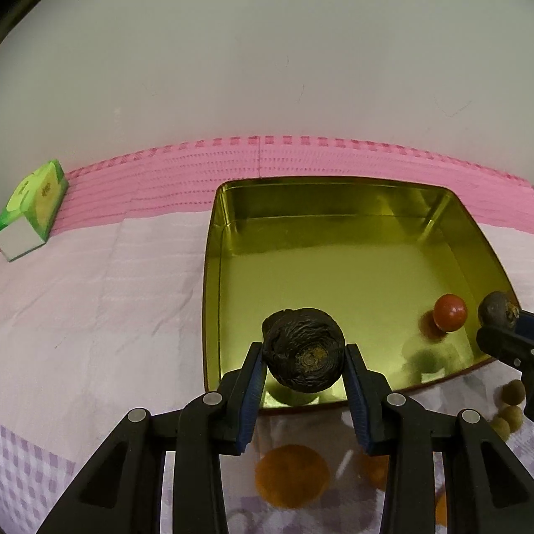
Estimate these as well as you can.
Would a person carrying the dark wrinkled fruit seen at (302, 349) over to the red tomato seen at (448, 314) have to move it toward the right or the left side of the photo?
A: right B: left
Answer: A
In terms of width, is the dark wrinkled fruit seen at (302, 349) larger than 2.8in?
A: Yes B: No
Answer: B
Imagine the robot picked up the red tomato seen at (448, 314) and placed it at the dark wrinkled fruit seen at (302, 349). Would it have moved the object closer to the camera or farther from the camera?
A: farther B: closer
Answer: B
